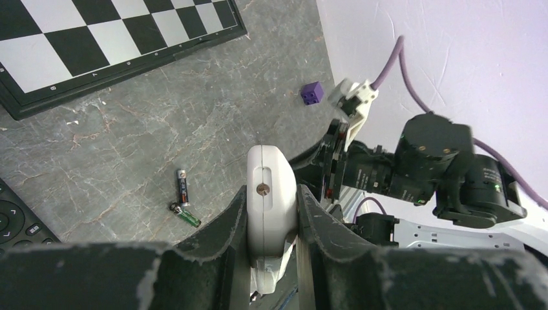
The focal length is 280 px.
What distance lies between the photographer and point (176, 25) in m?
0.317

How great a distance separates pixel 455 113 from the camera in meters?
0.678

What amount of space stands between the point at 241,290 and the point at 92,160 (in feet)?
0.747

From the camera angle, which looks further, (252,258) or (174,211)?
(174,211)

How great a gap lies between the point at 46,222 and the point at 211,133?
7.84 inches

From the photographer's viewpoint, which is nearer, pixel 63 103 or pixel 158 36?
pixel 63 103

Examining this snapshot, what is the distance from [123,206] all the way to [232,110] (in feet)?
0.662

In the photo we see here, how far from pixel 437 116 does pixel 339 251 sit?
0.898ft

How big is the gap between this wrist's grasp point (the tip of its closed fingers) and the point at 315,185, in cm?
24.4

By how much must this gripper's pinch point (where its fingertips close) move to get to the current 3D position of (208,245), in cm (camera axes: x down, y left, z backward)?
(0.5, 1.7, 7.5)

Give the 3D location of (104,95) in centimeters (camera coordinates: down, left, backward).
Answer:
(-5.8, 16.6, -26.4)

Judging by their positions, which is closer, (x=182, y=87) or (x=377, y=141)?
(x=182, y=87)

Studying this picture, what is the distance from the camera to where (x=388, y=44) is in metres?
0.704

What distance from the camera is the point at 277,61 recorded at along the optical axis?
20.93 inches

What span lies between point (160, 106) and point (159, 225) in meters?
0.131

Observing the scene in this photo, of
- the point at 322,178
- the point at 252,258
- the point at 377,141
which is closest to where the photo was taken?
the point at 252,258

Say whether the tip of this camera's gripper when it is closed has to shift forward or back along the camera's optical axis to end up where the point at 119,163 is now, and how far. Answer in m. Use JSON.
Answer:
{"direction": "forward", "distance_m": 0.120}

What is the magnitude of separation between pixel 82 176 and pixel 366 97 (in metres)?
0.290

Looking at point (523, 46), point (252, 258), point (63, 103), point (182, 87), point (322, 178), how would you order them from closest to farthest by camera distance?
point (252, 258) < point (63, 103) < point (182, 87) < point (322, 178) < point (523, 46)

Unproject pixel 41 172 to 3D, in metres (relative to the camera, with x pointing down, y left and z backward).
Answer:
(0.013, 0.188, -0.219)

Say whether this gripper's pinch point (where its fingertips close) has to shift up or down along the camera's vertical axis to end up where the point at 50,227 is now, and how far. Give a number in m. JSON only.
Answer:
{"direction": "down", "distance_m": 0.039}

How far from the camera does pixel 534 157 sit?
629 millimetres

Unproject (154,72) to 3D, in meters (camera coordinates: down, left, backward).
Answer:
(-0.094, 0.139, -0.311)

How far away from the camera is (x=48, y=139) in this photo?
0.225m

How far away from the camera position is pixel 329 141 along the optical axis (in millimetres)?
343

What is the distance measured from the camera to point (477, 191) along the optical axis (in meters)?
0.310

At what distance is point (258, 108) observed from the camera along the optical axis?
463mm
